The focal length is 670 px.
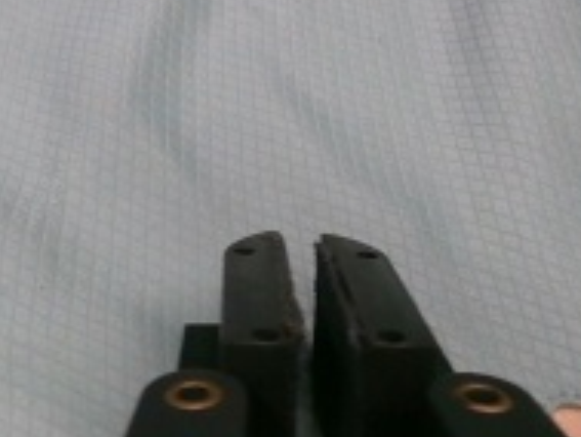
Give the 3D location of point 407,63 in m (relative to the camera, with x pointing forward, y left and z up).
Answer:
(0.150, -0.025, 0.033)

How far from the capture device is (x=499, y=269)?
0.12 meters

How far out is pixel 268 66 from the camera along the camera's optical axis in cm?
14.6

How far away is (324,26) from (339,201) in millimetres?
47

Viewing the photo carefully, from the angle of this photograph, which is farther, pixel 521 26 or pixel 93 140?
pixel 521 26

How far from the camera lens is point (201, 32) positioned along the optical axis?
5.86 inches

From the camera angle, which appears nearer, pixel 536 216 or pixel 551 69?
pixel 536 216

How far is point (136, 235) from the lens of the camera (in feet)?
0.40

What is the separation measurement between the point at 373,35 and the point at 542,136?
4.2cm

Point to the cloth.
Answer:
(56, 180)

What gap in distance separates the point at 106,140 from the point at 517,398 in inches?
3.64

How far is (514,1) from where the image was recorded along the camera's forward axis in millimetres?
163

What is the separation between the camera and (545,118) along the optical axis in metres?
0.14

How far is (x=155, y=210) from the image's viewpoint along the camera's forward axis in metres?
0.12

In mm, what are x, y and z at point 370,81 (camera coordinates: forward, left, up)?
(146, -17, 29)

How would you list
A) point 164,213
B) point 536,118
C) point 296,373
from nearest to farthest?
point 296,373
point 164,213
point 536,118

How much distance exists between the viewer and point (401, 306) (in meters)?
0.08

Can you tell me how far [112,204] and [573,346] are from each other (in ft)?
0.28
